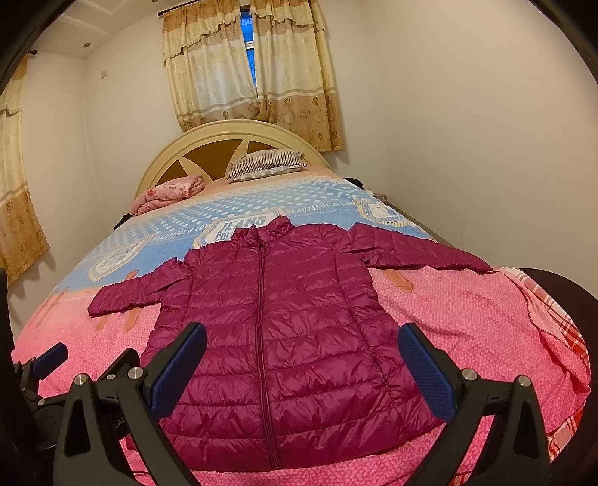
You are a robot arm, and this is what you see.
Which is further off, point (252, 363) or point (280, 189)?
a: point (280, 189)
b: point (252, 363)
a

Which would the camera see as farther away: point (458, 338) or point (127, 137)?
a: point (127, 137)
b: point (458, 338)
a

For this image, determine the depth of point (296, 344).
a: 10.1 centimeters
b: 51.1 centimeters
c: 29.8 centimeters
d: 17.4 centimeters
c

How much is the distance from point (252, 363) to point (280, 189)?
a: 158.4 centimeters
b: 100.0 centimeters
b

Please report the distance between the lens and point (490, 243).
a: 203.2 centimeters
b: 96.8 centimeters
b

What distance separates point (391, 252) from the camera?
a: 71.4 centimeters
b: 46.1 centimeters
b

